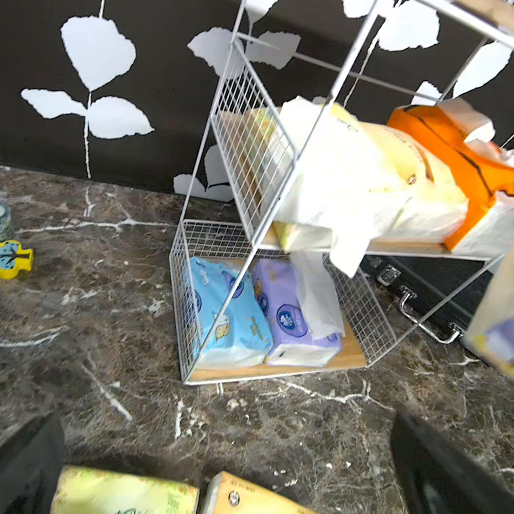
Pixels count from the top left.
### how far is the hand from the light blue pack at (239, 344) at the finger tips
0.302 m.

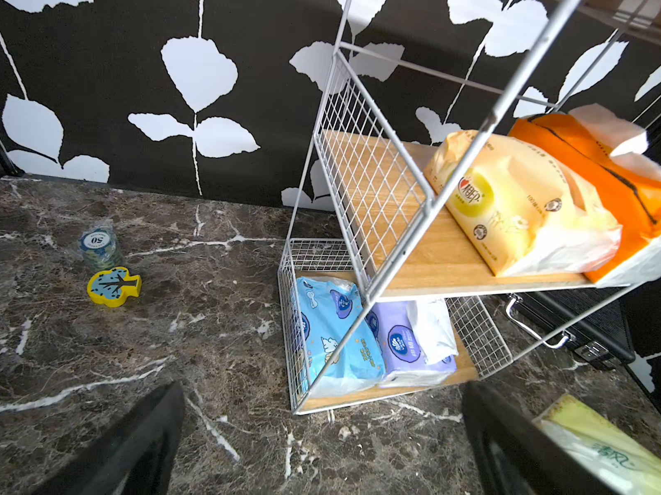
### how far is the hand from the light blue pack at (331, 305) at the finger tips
0.276 m.

